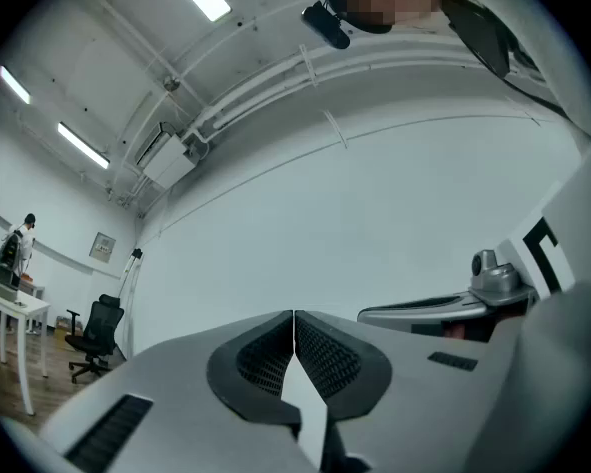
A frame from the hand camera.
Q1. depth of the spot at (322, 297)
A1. 69.2 cm

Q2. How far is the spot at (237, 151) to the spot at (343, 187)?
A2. 161.0 cm

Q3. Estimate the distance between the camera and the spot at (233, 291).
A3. 94.0 cm

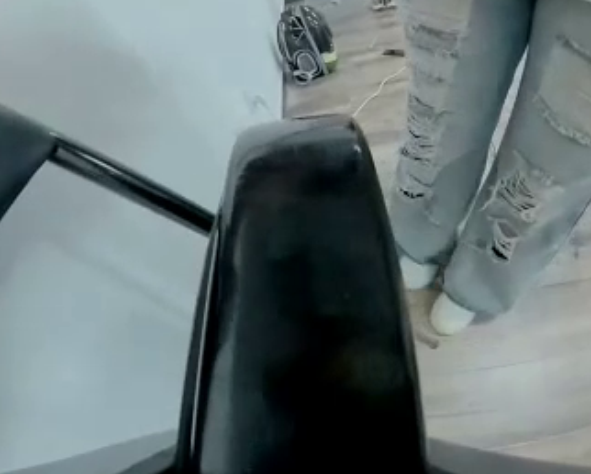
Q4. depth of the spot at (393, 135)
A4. 135.6 cm

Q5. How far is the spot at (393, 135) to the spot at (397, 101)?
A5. 33.3 cm

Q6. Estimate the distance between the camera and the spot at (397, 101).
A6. 152.8 cm

